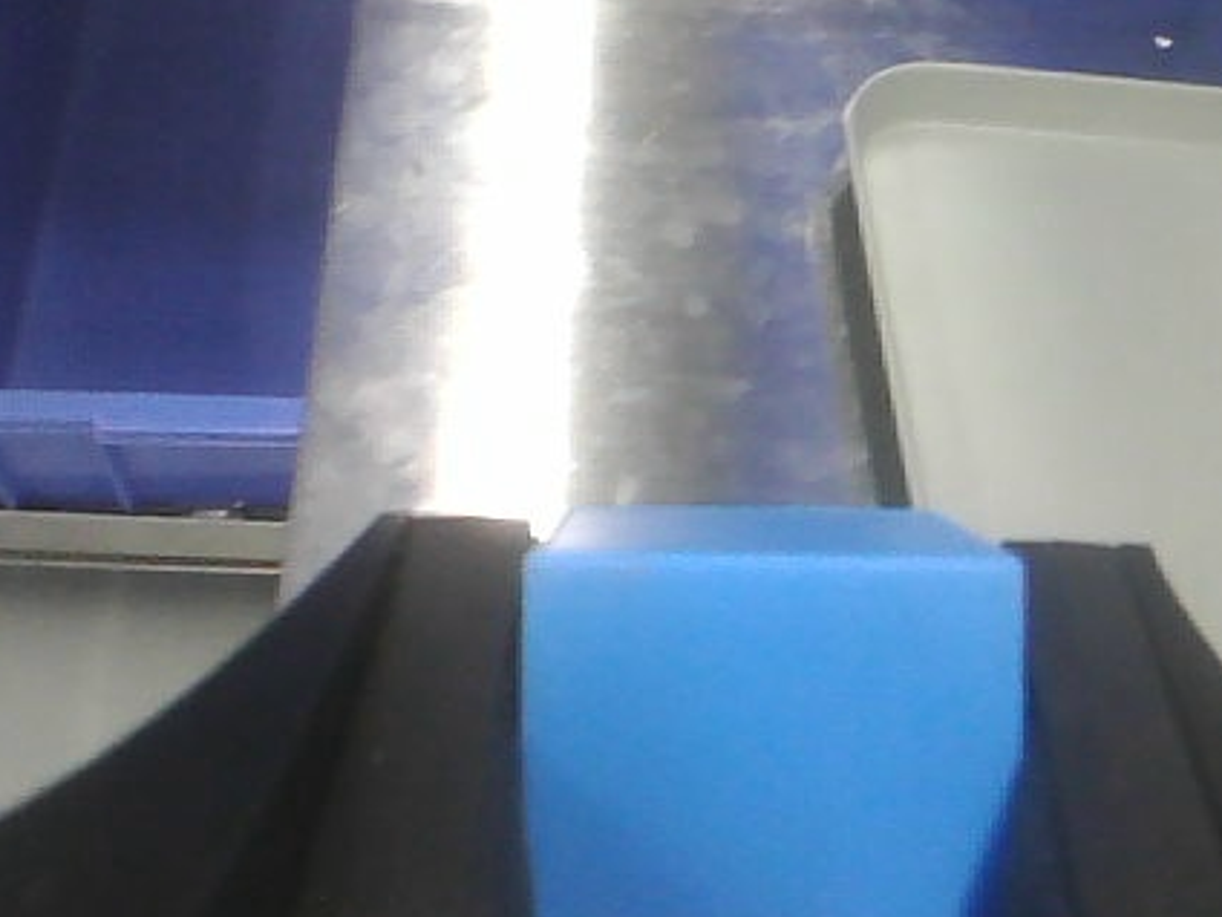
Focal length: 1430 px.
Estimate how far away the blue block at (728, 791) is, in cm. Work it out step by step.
Physical size ~ 3.1 cm
Edges: (525, 791), (1013, 791)
Size in pixels = 1013 - 525 = 488 px
Distance = focal length * physical size / size in pixels = 1430 * 3.1 / 488 = 9.1 cm
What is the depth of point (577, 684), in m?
0.093
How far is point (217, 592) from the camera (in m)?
1.060
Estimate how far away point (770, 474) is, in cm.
33.5
